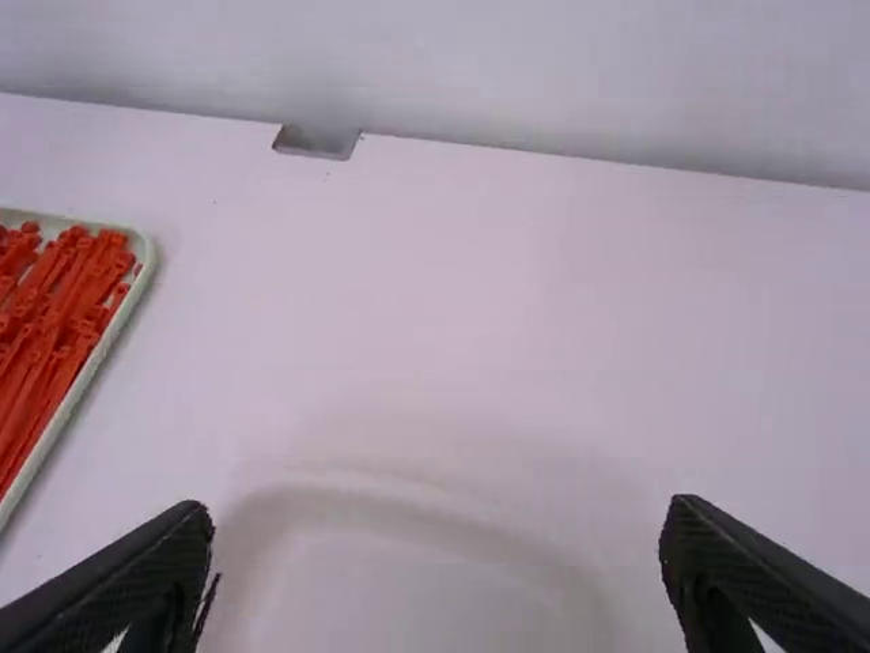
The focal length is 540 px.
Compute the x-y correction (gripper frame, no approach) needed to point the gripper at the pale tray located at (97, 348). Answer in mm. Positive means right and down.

(-204, 73)

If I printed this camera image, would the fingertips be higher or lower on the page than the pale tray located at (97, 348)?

lower

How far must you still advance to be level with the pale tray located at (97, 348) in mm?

208

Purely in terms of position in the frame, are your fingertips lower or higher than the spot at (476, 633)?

higher

